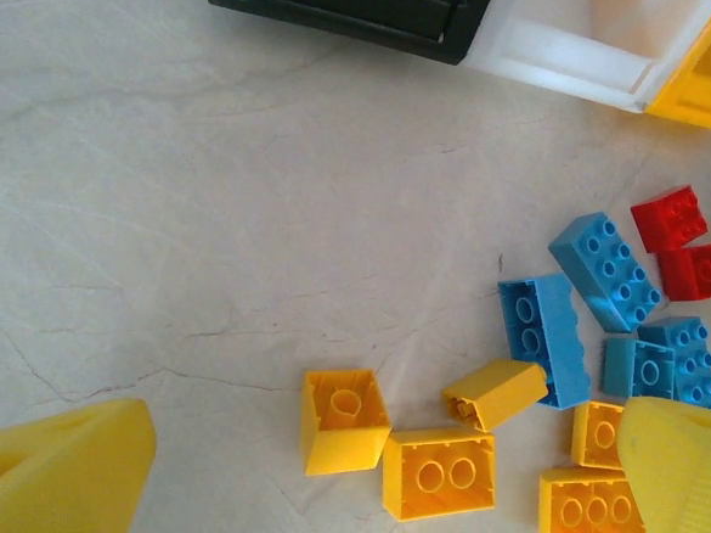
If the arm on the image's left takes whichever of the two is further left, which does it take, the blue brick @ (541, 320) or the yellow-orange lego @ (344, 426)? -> the yellow-orange lego
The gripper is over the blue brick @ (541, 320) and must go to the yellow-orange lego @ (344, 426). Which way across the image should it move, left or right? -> left
